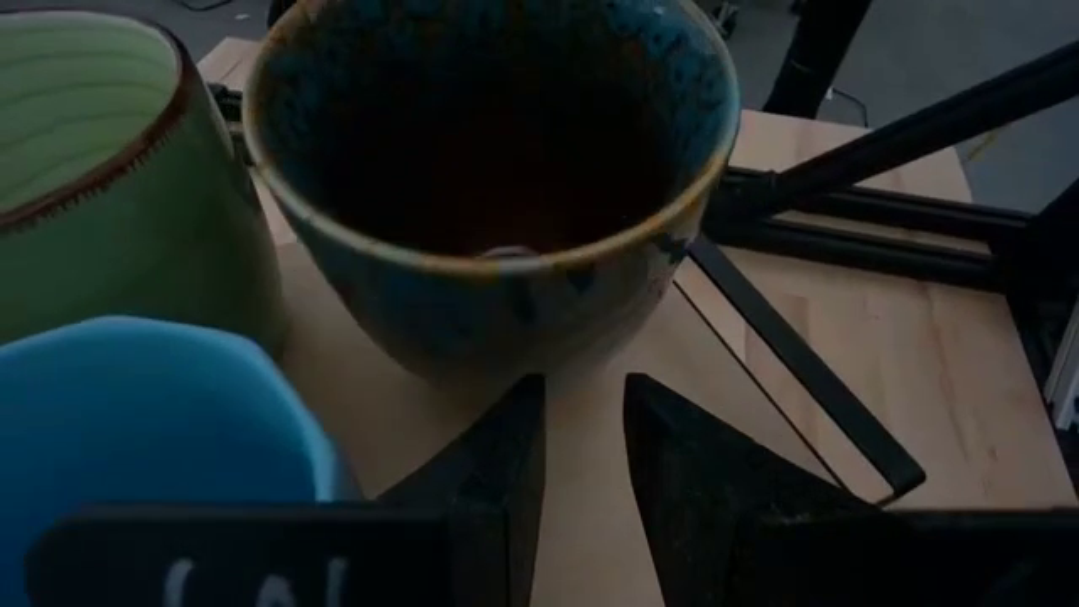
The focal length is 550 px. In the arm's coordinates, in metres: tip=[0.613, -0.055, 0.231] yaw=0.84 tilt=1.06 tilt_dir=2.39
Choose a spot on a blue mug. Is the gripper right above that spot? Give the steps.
Blue mug: at (152, 422)
Going straight down, the gripper lands at: (568, 531)
Gap right in the picture ≈ -0.089 m
Gap up in the picture ≈ -0.004 m
Picture right, in the arm's axes = (cos(yaw), sin(yaw)) = (cos(0.84), sin(0.84)) = (0.667, 0.745)
Picture up, in the arm's axes = (-sin(yaw), cos(yaw)) = (-0.745, 0.667)
Move = gap right · picture right + gap up · picture up = -0.089 · (0.667, 0.745) + (-0.004) · (-0.745, 0.667) = (-0.056, -0.069) m
New position = tip + move = (0.613, -0.055) + (-0.056, -0.069) = (0.557, -0.124) m
Length of the move = √((-0.056)² + (-0.069)²) = 0.089 m
Lined up (within 0.02 m)? 0.089 ≥ 0.02, so no
